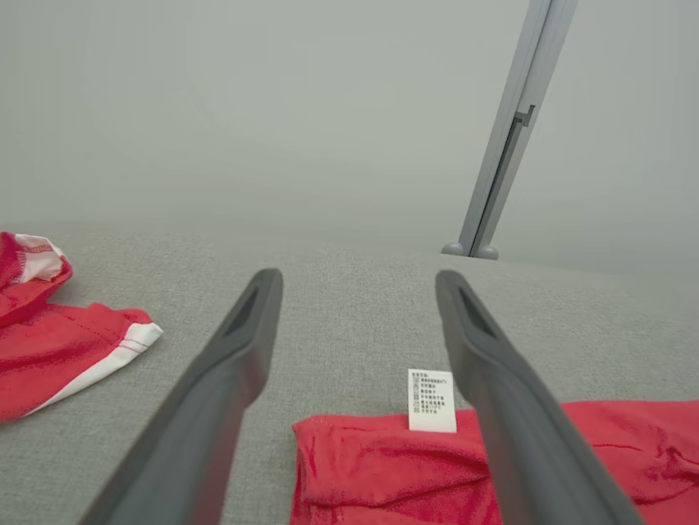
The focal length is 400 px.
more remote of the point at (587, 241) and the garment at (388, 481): point at (587, 241)
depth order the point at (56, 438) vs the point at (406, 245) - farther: point at (406, 245)
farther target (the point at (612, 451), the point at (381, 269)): point at (381, 269)
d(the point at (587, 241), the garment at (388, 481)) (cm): 71.7
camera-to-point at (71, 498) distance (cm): 18.7
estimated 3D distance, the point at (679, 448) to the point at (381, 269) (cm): 25.9
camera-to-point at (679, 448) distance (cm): 21.2
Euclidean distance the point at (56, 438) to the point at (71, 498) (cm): 3.7
